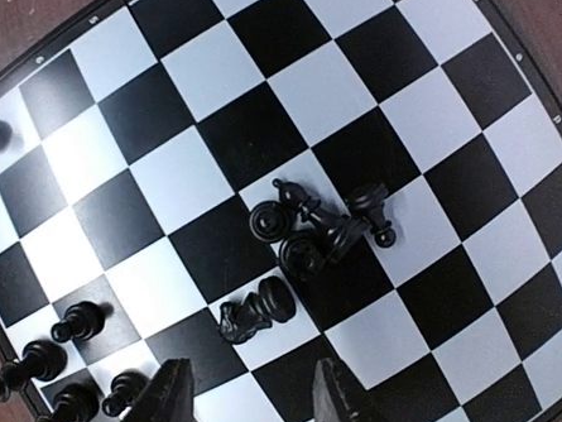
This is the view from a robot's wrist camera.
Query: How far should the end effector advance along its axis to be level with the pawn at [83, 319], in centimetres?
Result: 5.2 centimetres
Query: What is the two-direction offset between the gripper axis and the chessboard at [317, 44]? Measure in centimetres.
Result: right: 2.6 centimetres and up: 6.0 centimetres
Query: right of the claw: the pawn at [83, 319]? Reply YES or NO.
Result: NO
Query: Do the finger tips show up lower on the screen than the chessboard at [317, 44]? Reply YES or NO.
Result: YES
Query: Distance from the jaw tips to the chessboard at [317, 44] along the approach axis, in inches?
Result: 4.2 inches
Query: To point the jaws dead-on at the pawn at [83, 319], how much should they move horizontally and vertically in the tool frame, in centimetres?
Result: left: 6.7 centimetres and down: 3.6 centimetres
